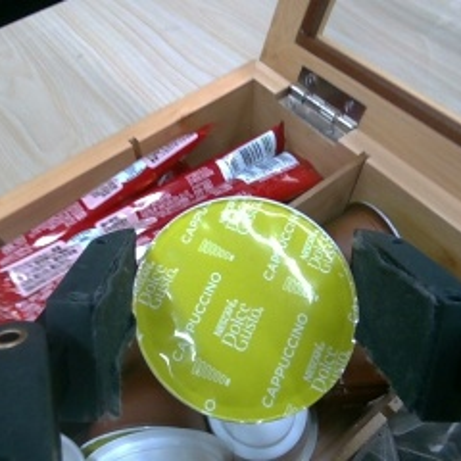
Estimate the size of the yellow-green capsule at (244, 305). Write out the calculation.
True size ≈ 4.5 cm
Edges: (244, 198), (244, 423)
Size in the image = 423 − 198 = 225 px
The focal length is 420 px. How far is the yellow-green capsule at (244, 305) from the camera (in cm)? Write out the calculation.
Depth = focal length × true size ÷ size in the image = 420 × 4.5 ÷ 225 = 8.4 cm
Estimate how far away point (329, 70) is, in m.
0.18
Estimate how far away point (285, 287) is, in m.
0.08
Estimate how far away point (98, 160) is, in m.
0.18
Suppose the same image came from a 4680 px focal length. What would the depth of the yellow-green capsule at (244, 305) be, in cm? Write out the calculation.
Depth = focal length × true size ÷ size in the image = 4680 × 4.5 ÷ 225 = 93.6 cm
